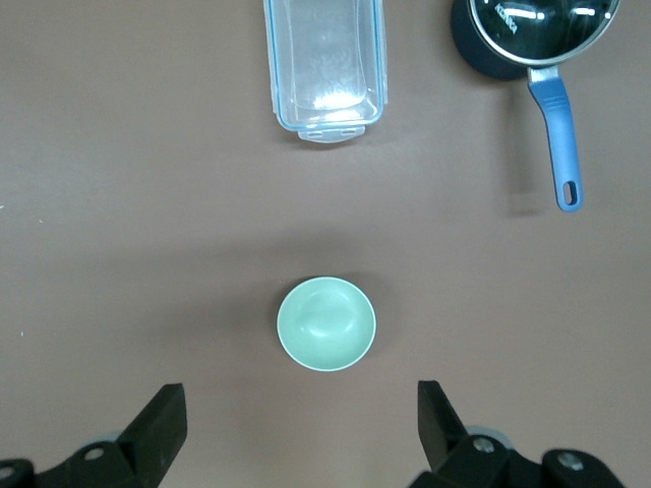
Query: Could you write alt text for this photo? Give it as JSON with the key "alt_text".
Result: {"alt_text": "Overhead view of kitchen items on a plain greyish-brown surface, with two black gripper fingers at the bottom edge."}
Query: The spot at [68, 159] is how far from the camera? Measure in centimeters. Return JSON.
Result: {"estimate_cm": 56.0}
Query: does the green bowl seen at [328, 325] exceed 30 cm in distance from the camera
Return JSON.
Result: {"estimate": true}
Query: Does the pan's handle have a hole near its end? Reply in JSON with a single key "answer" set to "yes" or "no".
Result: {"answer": "yes"}
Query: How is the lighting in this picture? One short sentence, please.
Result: The lighting is soft and fairly even, with some faint shadows and bright reflections on the shiny items.
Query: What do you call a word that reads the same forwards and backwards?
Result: A palindrome
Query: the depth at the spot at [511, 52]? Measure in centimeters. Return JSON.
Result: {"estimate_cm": 46.6}
